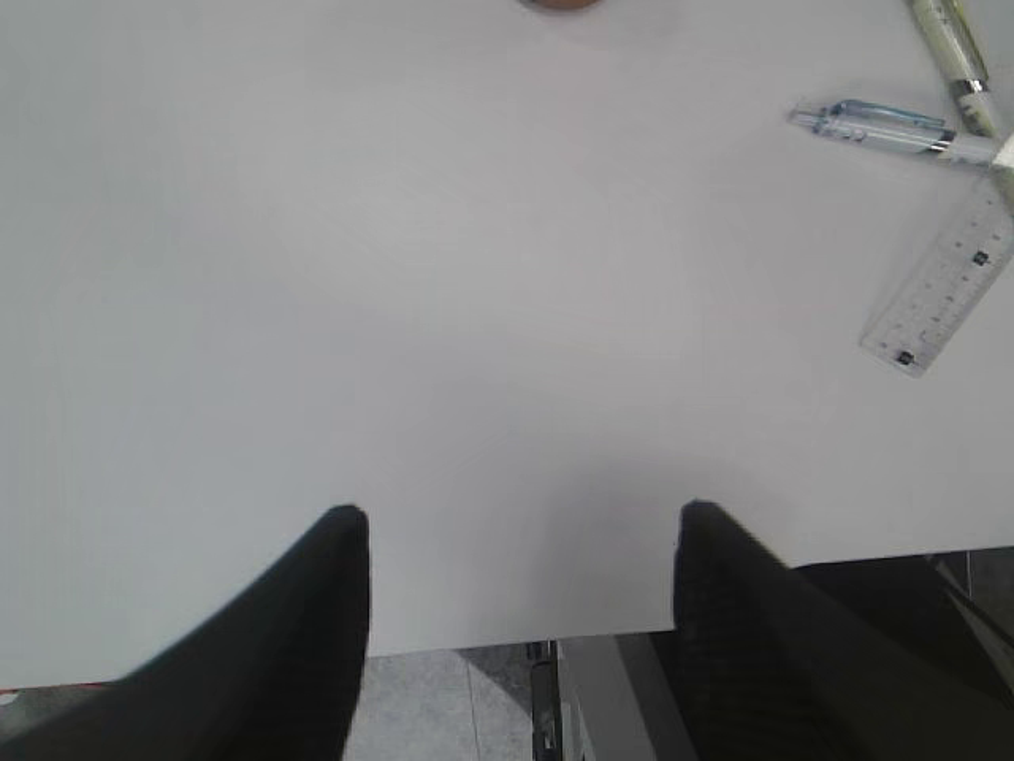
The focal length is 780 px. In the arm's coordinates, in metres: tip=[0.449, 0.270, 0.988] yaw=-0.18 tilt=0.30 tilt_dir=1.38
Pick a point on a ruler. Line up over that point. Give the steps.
Ruler: pixel (970, 254)
Where the gripper would land: (515, 393)
Error right in the image ≈ 0.193 m
Error up in the image ≈ 0.062 m
Image right, in the arm's axes = (cos(yaw), sin(yaw)) = (cos(-0.18), sin(-0.18)) = (0.984, -0.179)
Image up, in the arm's axes = (-sin(yaw), cos(yaw)) = (0.179, 0.984)
Move = error right × image right + error up × image up = 0.193 × (0.984, -0.179) + 0.062 × (0.179, 0.984) = (0.201, 0.026) m
New position = tip + move = (0.449, 0.270) + (0.201, 0.026) = (0.650, 0.296) m
Length of the move = √(0.201² + 0.026²) = 0.203 m
Lined up to begin with (within 0.02 m)? 0.203 ≥ 0.02, so no
